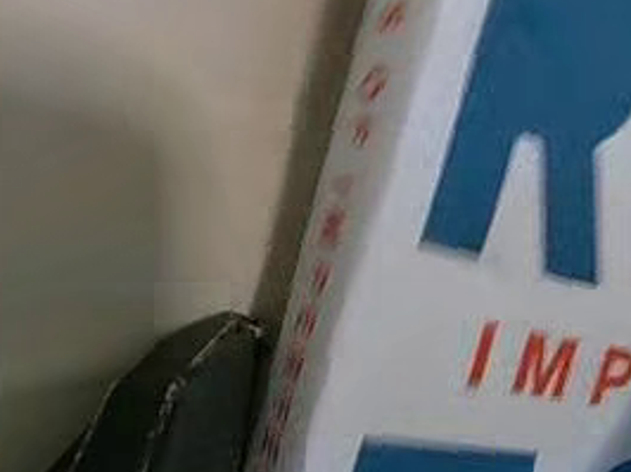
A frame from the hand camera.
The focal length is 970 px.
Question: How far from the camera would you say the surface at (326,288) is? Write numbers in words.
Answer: Four inches.

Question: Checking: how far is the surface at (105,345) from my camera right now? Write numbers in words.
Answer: Four inches.

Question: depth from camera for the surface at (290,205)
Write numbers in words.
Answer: Four inches.

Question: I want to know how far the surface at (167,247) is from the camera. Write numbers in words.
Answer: Four inches.

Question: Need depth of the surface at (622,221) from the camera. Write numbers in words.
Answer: Four inches.

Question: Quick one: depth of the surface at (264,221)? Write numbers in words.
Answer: Four inches.

